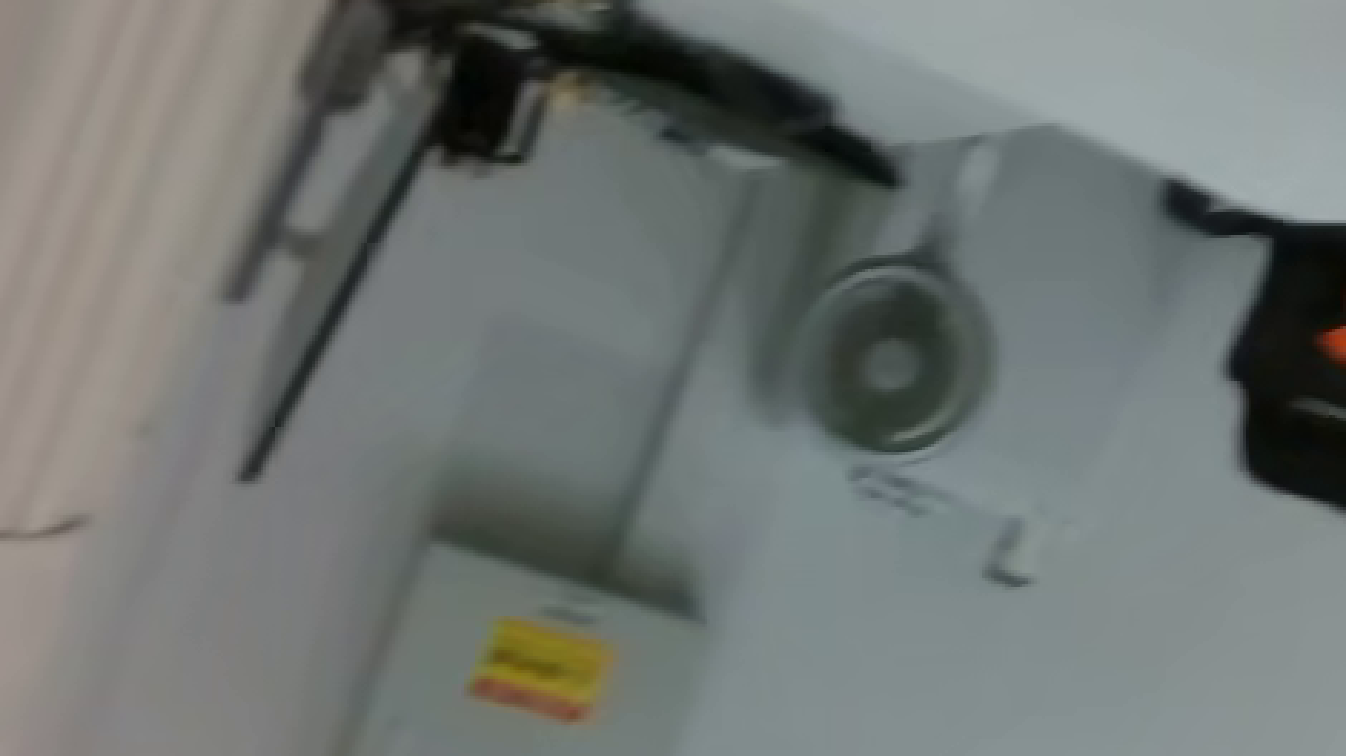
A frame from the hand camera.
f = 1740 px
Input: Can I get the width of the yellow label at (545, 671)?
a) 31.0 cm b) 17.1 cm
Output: b
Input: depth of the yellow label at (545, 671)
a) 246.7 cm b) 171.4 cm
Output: a
